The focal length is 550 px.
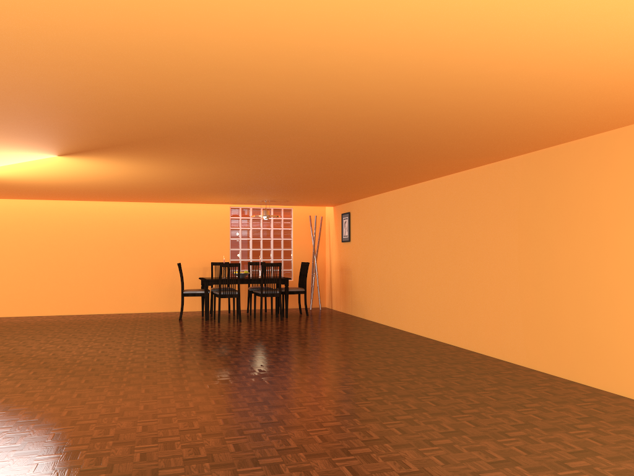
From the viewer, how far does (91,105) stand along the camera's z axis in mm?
2978

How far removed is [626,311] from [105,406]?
3273 millimetres

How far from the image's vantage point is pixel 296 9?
5.98 feet

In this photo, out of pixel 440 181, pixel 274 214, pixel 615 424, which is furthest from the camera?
pixel 274 214

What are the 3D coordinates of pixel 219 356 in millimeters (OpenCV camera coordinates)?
(-871, 1059, 4902)

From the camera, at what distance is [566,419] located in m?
3.01

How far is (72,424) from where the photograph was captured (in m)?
2.93

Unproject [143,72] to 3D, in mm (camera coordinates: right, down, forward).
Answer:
(-771, -735, 2446)

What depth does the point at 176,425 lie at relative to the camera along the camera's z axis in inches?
115

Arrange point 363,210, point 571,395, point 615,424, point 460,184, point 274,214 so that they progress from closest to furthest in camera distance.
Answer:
point 615,424, point 571,395, point 460,184, point 363,210, point 274,214

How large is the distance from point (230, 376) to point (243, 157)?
1.76 m

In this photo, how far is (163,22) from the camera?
1.92m

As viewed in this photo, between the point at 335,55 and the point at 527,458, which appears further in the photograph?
the point at 527,458

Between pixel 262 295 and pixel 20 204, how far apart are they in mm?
3974

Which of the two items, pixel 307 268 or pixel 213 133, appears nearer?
pixel 213 133

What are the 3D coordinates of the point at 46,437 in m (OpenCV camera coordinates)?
(-1.34, 0.99, 2.72)

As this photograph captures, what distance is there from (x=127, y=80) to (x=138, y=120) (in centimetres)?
78

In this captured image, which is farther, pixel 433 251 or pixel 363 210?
pixel 363 210

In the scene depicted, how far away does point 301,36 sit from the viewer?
2.04 meters

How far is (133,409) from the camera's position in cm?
321

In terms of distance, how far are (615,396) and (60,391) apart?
360 centimetres

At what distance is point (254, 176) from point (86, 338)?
101 inches

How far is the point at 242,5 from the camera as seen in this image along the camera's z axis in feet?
5.87
